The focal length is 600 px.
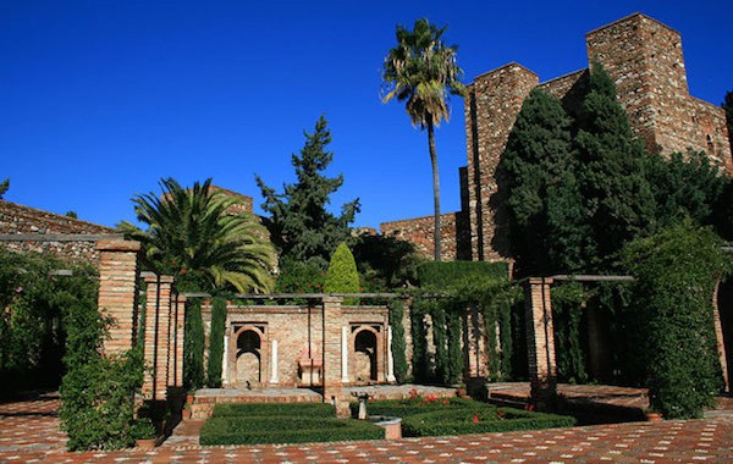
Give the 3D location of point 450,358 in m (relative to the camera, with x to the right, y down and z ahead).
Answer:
(2.58, 3.90, 18.48)

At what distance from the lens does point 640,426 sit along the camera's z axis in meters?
8.10

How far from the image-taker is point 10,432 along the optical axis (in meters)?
8.27

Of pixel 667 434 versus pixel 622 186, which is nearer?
pixel 667 434

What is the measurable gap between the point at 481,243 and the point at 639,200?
6.72 m

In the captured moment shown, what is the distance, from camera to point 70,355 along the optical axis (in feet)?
21.2

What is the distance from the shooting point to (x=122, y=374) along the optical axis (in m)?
6.55

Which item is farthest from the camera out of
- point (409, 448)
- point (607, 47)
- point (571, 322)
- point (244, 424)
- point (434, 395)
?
point (607, 47)

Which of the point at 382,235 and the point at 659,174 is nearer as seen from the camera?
the point at 659,174

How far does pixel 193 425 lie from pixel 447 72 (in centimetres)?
1638

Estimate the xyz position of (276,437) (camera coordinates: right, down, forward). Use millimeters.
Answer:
(-1147, 2629, 7645)

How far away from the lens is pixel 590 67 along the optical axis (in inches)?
810

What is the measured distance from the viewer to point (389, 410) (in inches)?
454

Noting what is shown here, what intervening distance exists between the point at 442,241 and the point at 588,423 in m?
15.7

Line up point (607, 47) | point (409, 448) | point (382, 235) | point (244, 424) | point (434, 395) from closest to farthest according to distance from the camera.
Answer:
point (409, 448) < point (244, 424) < point (434, 395) < point (607, 47) < point (382, 235)

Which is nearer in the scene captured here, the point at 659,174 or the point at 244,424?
the point at 244,424

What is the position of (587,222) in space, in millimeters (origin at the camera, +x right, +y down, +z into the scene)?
(6896, -287, 18719)

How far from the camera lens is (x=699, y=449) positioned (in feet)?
19.9

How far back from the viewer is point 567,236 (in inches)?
741

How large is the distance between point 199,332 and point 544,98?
557 inches

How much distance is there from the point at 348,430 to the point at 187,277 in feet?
36.3

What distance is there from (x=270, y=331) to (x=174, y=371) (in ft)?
19.7

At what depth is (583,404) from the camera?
11.0 meters
